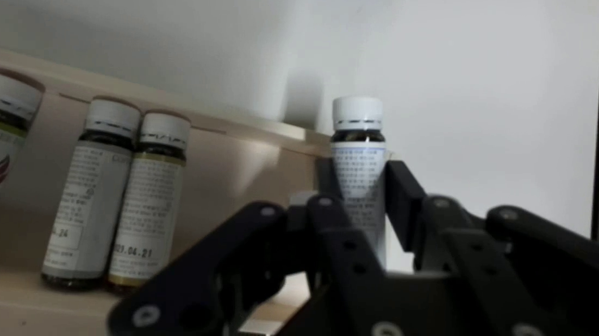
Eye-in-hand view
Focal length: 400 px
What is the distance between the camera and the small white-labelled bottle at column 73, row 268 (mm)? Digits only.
161
